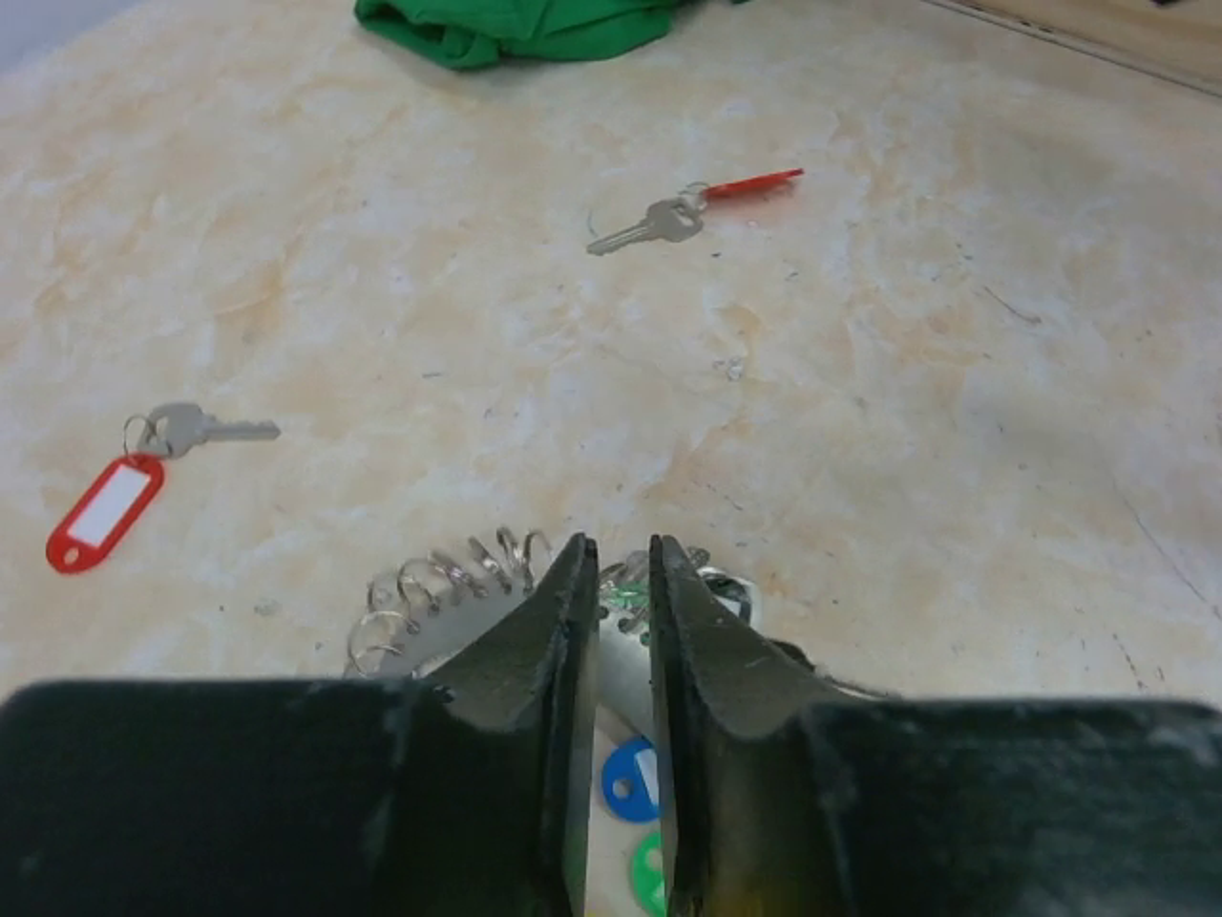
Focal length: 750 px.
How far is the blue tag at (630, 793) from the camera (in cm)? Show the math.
Actual size ≈ 2.1 cm
Edge pixels: (626, 743), (633, 821)
Apparent size = √((633 - 626)² + (821 - 743)²) = 78 px
Depth = focal length · actual size / apparent size = 750 · 2.1 / 78 = 20.2 cm
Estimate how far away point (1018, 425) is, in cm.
27.7
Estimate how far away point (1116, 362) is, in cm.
29.0
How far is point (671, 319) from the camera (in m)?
0.307
